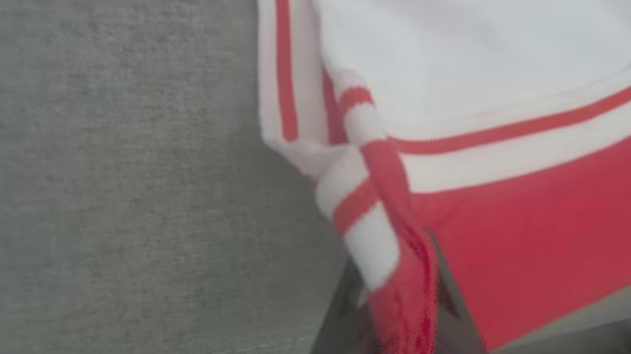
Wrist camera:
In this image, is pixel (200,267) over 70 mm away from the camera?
yes
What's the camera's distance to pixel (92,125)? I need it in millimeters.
113
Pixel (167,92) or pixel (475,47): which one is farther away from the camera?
pixel (475,47)
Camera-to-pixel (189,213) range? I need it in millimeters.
120
